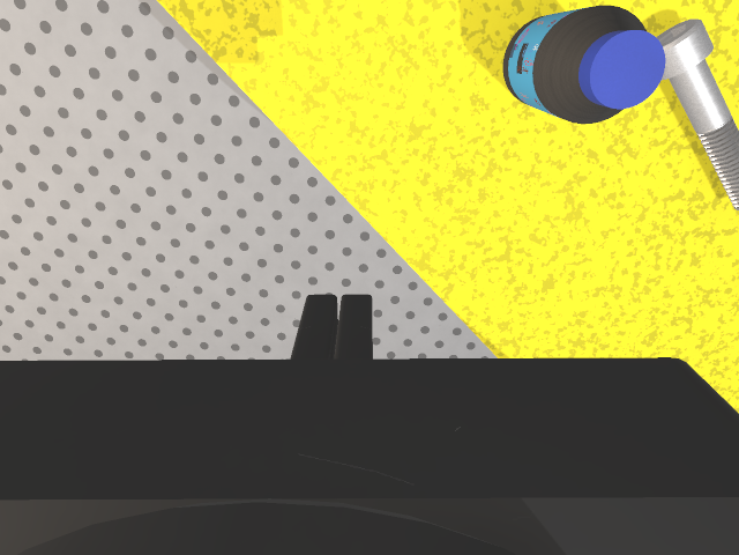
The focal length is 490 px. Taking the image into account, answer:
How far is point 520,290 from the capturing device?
0.371m

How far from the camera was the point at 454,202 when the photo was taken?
344mm

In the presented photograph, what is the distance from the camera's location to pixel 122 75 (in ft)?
3.170

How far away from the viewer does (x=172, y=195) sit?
42.00 inches

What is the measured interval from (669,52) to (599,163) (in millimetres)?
75

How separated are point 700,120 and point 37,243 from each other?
1.259m

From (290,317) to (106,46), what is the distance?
0.666m

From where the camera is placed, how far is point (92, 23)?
3.047 feet

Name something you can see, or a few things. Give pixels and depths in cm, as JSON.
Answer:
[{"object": "bolt", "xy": [702, 98], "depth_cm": 28.8}, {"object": "bottle", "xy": [583, 64], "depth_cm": 21.0}]

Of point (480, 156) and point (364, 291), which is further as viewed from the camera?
point (364, 291)

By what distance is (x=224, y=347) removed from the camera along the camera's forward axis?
1.228 m

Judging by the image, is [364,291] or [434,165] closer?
[434,165]

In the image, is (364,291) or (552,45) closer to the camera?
(552,45)

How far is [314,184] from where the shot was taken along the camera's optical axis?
1.049 m

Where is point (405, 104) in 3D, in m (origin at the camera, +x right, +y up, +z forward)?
(0.023, 0.111, 0.317)

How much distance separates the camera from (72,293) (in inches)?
46.20

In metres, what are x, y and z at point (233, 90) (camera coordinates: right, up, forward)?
(-0.267, 0.367, 0.973)

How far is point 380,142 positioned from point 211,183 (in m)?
0.810
